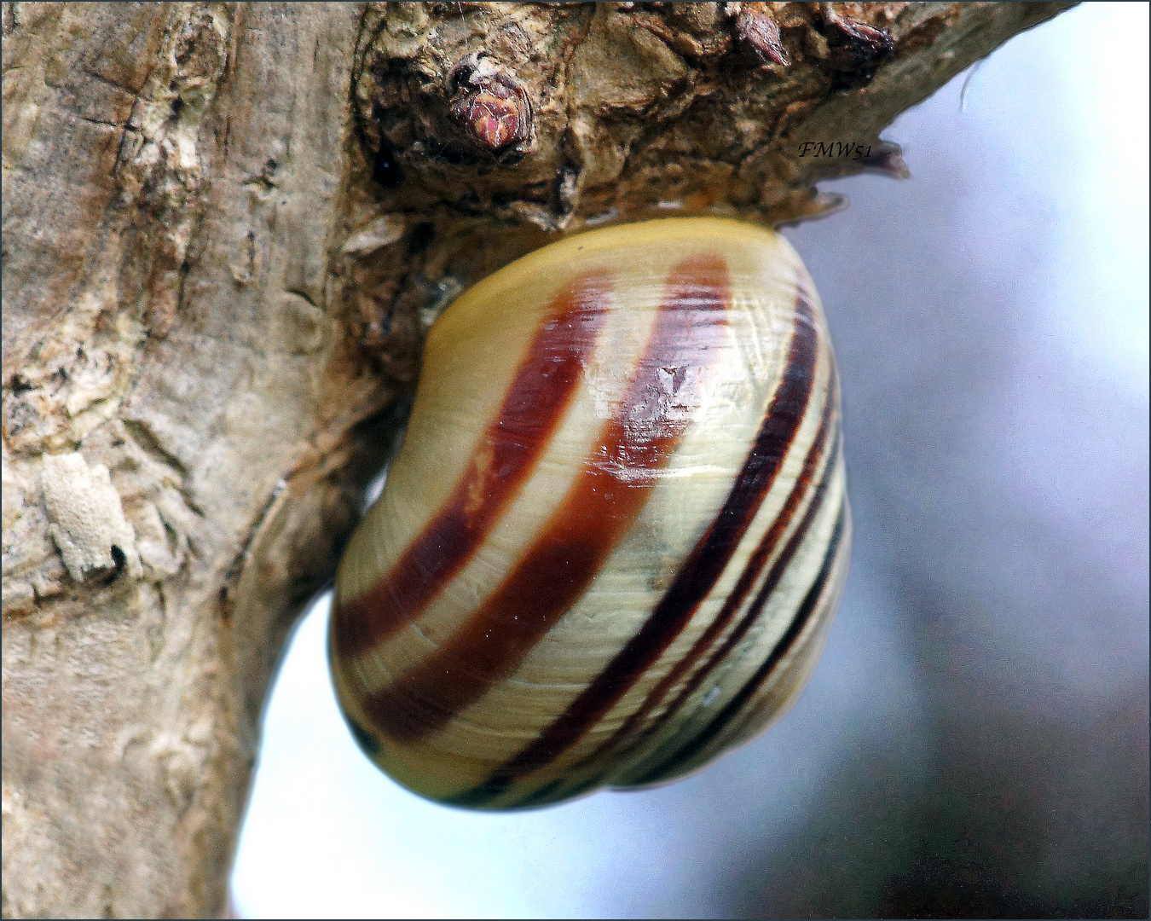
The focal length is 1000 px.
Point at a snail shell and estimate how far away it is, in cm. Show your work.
Location: (602, 522)
Edges: (446, 798), (763, 232)
Span in the image = √((763 - 446)² + (798 - 232)²) = 649 px
Actual span ≈ 2.1 cm
Distance from the camera = focal length · actual span / span in the image = 1000 · 2.1 / 649 = 3.2 cm
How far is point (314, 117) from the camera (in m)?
0.03
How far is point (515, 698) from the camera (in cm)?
3.2
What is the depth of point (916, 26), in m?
0.03
